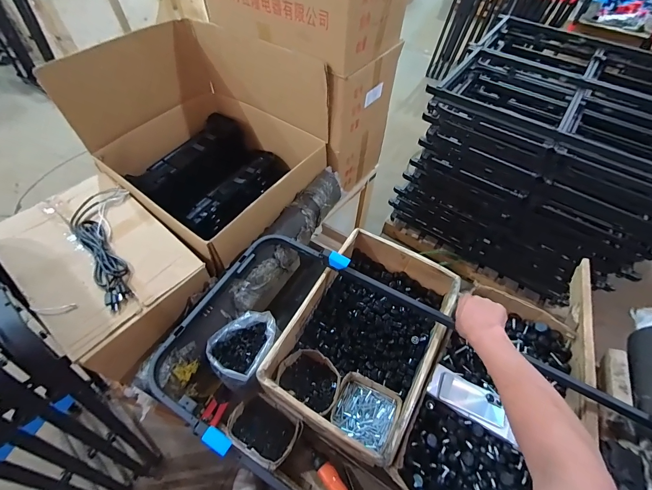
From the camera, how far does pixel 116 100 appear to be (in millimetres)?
1065

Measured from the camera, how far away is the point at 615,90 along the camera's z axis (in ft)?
4.501

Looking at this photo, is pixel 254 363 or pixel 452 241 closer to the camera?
pixel 254 363

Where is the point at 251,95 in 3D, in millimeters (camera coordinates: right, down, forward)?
(-275, -553, 1167)

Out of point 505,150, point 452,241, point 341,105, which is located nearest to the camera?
point 341,105

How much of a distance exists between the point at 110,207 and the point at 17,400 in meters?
0.509

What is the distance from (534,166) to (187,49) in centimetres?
133.0

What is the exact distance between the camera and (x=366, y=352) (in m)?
0.880

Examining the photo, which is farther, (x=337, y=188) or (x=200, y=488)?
(x=200, y=488)

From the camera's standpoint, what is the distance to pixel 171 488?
1289 mm

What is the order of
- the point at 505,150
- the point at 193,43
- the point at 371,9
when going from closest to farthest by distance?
the point at 371,9
the point at 193,43
the point at 505,150

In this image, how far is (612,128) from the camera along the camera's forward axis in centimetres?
144.7

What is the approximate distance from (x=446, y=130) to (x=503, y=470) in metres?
1.210

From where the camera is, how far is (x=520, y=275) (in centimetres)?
179.2

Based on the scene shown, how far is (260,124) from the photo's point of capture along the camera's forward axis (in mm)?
1240

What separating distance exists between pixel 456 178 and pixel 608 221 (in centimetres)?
60.9

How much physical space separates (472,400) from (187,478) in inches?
48.16

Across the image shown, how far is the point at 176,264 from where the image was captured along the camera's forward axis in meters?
0.819

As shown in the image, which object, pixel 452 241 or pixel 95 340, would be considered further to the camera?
pixel 452 241

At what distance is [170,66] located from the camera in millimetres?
1113

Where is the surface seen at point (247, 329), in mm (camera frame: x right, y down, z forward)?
(-206, 223, 829)

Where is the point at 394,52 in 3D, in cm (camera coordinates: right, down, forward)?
(22.1, -62.3, 102.5)

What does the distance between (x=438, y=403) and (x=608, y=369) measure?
1.495 ft
